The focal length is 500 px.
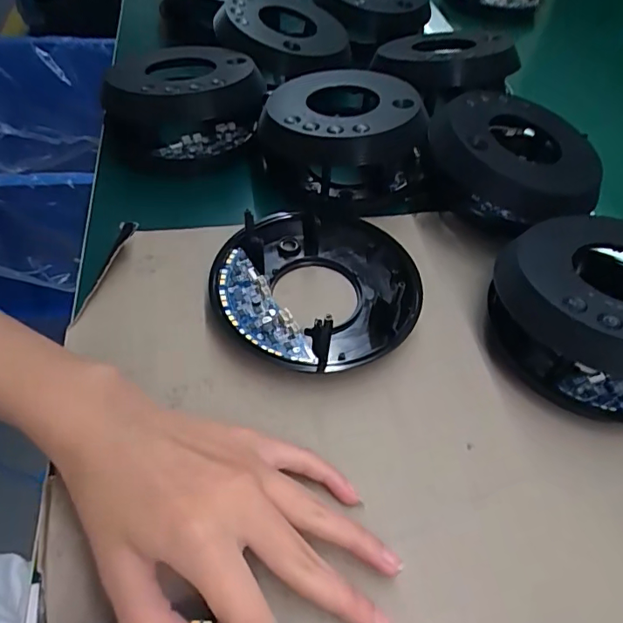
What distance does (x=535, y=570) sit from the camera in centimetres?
23.7

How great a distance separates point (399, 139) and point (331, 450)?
226 mm

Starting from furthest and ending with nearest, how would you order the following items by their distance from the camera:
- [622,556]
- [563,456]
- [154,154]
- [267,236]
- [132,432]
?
[154,154] → [267,236] → [563,456] → [622,556] → [132,432]

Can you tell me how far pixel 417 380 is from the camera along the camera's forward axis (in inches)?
11.33

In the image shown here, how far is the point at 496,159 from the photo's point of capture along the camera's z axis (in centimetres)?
33.0

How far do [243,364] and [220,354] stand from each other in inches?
0.57

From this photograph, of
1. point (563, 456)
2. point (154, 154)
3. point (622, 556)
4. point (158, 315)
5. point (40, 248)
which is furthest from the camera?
point (40, 248)

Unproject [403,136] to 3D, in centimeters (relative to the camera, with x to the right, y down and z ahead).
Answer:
(6.6, -12.6, 36.1)

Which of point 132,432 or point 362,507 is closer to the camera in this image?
point 132,432

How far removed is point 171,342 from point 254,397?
0.200 ft

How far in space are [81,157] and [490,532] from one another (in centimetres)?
106.3

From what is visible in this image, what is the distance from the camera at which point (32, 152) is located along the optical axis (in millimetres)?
995

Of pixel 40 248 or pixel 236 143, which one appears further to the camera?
pixel 40 248

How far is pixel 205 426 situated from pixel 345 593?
9.5cm

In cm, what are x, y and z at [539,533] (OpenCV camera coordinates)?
(11.3, 11.0, 24.8)

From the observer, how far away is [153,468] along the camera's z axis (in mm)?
208

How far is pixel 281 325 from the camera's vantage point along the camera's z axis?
11.59 inches

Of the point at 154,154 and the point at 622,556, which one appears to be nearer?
the point at 622,556

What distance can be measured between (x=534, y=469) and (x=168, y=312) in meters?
0.228

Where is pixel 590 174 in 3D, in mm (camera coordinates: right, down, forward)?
(189, -92, 339)

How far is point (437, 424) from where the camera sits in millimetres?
274

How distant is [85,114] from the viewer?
0.971m

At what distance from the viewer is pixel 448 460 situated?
0.869 feet
